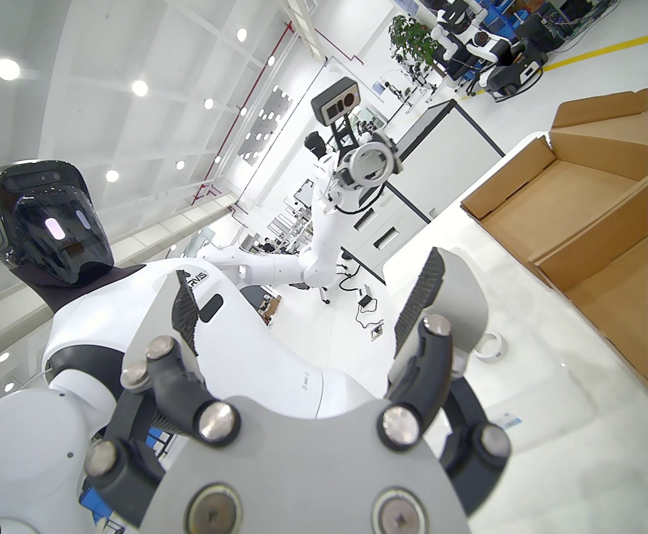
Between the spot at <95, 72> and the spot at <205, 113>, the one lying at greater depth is the spot at <205, 113>.
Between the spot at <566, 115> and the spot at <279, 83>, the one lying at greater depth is the spot at <279, 83>.
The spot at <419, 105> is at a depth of 14.8 feet.
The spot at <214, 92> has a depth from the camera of 14.8 feet.
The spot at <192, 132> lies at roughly 15.4 feet from the camera.
